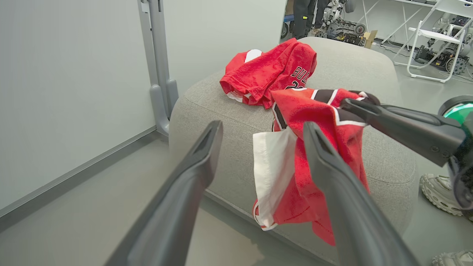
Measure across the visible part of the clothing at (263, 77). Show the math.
Actual size ≈ 19.8 cm
Edges: (223, 89), (316, 63)
Size in the image = √((316 - 223)² + (89 - 63)²) = 97 px
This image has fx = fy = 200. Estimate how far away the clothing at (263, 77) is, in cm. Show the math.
Distance from the camera = focal length × actual size / size in the image = 200 × 19.8 / 97 = 40.8 cm
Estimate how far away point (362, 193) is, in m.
0.07
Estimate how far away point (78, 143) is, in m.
0.53
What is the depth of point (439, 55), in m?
2.51
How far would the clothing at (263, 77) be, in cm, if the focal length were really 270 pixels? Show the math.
Distance from the camera = focal length × actual size / size in the image = 270 × 19.8 / 97 = 55.1 cm
